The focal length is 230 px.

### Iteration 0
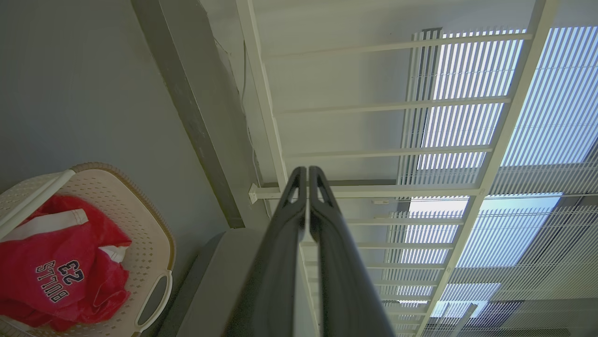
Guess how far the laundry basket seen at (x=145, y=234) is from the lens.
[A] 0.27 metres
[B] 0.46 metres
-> [B] 0.46 metres
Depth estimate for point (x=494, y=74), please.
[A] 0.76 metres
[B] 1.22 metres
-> [A] 0.76 metres

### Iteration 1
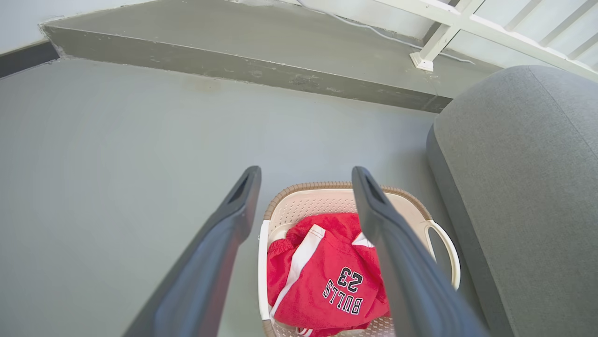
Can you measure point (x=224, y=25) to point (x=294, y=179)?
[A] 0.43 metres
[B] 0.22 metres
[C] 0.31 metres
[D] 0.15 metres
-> [A] 0.43 metres

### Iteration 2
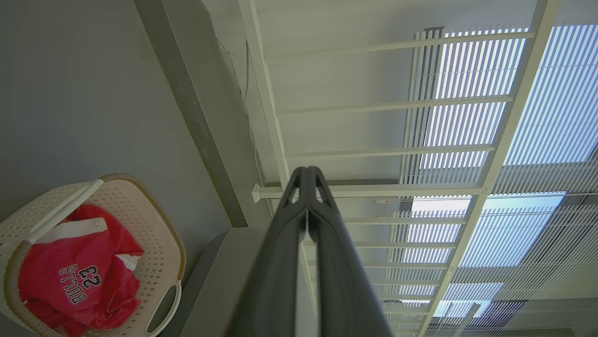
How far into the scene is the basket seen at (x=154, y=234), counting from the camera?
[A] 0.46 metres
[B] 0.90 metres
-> [A] 0.46 metres
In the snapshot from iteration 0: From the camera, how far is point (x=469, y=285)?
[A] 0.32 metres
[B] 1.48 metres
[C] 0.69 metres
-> [B] 1.48 metres
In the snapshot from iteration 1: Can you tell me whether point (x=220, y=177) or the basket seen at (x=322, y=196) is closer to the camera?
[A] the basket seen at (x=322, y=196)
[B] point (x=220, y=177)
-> [A] the basket seen at (x=322, y=196)
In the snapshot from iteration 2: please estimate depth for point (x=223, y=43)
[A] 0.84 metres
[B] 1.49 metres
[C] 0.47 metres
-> [A] 0.84 metres
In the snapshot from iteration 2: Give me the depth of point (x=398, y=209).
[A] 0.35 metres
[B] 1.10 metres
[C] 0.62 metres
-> [B] 1.10 metres
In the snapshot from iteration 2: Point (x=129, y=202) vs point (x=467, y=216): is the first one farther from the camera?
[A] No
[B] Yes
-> [A] No
